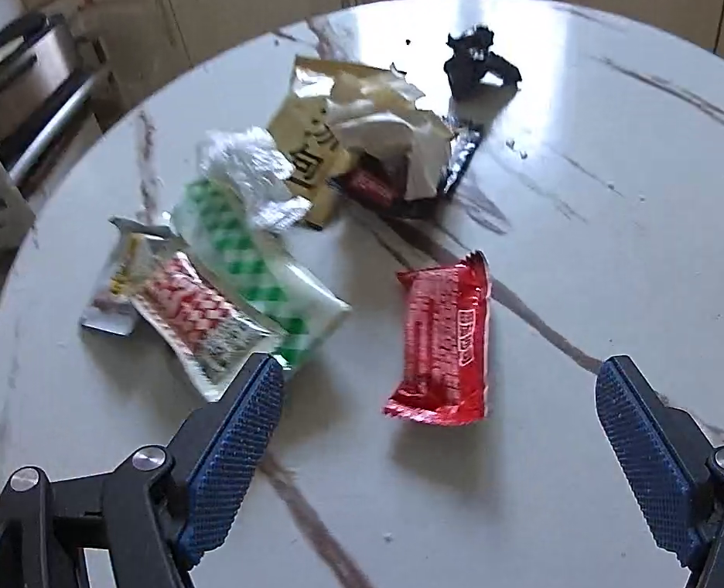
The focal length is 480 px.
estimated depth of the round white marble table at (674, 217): 0.190 meters
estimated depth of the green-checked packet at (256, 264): 0.195 meters
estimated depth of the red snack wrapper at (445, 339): 0.162 meters
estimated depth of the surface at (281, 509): 0.154 meters
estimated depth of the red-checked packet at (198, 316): 0.184 meters
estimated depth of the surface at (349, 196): 0.222 meters
